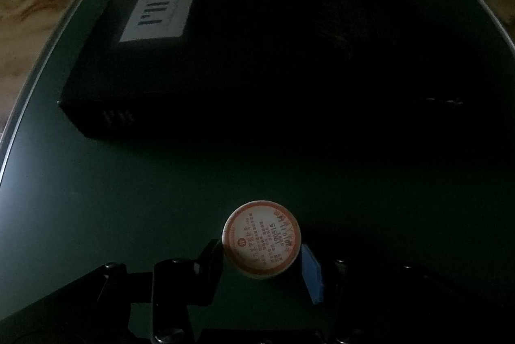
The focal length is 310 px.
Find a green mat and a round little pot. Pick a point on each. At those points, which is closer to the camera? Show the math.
Green mat: pixel (90, 172), depth ≈ 19.7 cm
Round little pot: pixel (262, 239), depth ≈ 14.1 cm
Depths: 14.1 < 19.7
Closer to the camera: round little pot
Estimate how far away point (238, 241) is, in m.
0.141
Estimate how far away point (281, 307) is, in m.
0.162
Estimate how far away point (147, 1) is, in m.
0.204
